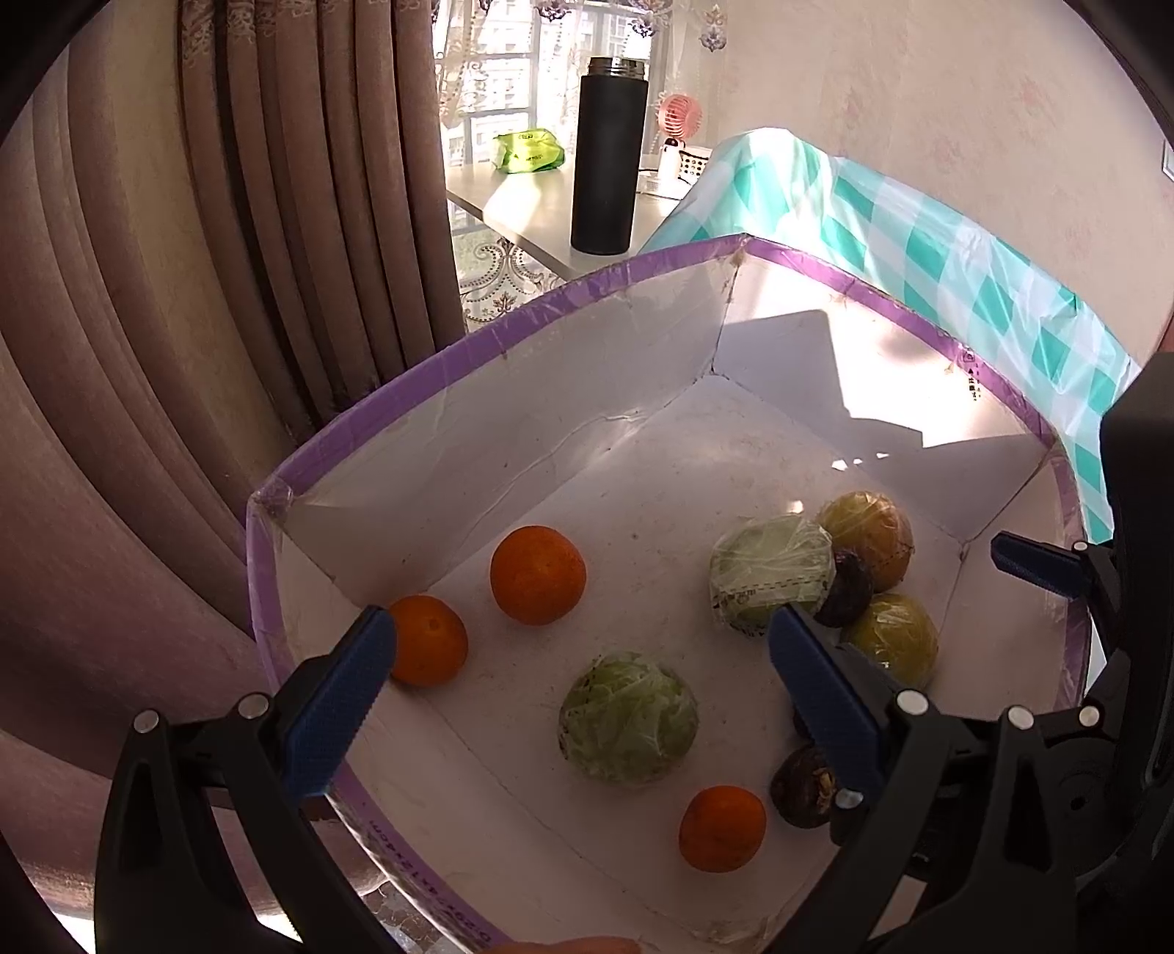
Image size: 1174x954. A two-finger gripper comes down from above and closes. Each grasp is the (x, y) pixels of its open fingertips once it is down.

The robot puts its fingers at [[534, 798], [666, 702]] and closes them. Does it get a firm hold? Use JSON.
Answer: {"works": false, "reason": "finger_hits_object"}

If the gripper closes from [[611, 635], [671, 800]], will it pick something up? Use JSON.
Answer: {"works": true}

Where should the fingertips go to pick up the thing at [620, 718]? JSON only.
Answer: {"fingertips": [[560, 669], [695, 778]]}

